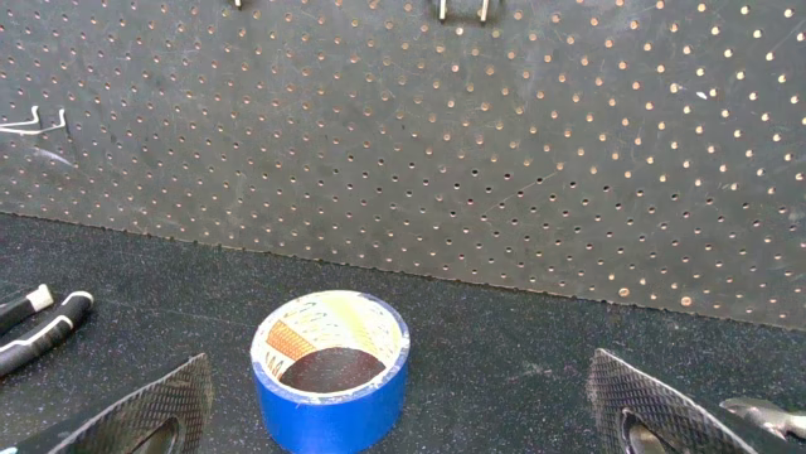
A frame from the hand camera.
side shift to align with the tape roll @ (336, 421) = left: 0.034 meters
measured fingertip distance to the metal hook @ (63, 121) = 0.445 meters
the pegboard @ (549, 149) L-R distance from jaws = right: 0.106 meters
vertical aim offset for the tape roll, gripper frame = down: 0.112 meters
